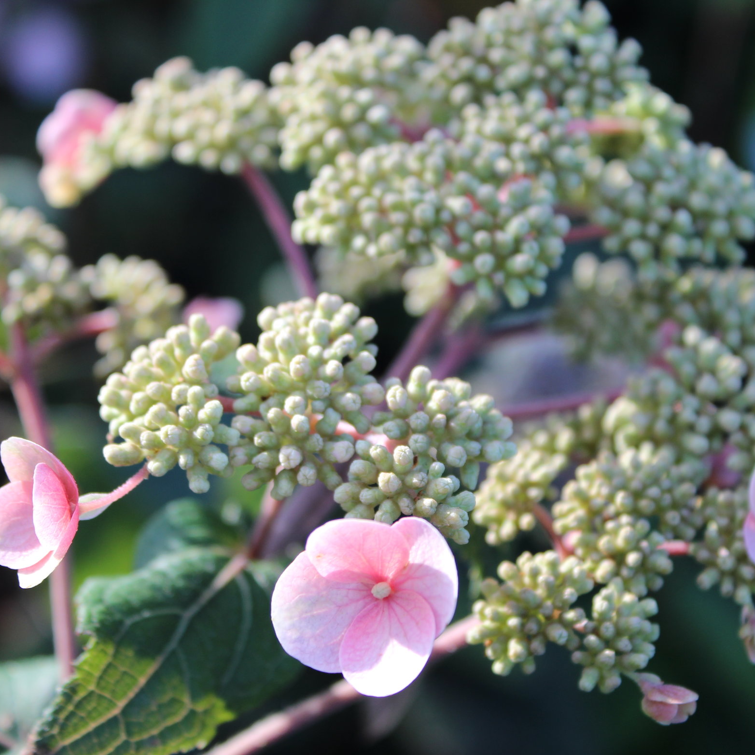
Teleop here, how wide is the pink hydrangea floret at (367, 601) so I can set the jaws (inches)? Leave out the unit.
1.0

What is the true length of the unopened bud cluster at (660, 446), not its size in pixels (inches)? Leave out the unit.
2.7

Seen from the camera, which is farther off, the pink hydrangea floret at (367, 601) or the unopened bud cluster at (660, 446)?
unopened bud cluster

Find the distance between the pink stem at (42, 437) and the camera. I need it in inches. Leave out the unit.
8.3

